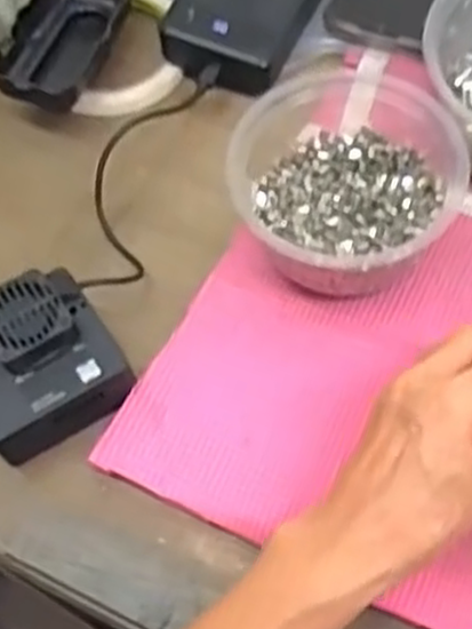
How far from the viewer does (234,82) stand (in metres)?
0.531

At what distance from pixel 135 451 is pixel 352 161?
0.641 ft

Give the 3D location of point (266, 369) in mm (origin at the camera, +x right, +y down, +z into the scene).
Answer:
(16, 29, 434)

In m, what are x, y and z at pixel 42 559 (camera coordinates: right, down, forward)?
(-0.094, 0.120, 0.403)

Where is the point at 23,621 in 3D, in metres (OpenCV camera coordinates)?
(-0.275, 0.396, 1.058)

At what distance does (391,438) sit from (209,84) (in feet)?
0.897

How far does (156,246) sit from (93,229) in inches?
1.48

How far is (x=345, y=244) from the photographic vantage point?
16.66 inches

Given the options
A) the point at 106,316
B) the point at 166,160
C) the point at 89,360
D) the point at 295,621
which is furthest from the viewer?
the point at 166,160

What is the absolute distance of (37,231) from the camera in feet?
1.651

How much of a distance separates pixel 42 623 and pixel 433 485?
0.874m

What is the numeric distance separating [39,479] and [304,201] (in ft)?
0.652

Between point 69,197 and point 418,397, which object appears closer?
point 418,397

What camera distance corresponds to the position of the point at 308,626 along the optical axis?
0.317 metres

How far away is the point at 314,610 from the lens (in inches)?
12.46

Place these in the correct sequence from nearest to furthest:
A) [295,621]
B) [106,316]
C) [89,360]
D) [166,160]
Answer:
[295,621] → [89,360] → [106,316] → [166,160]

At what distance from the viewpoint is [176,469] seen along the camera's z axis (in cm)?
41.1

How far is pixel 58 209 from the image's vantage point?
1.666 feet

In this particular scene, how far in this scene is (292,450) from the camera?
41.1cm

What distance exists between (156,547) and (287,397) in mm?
100

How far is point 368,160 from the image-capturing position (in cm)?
46.6

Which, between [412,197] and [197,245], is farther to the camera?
[197,245]

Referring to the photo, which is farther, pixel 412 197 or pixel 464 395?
pixel 412 197
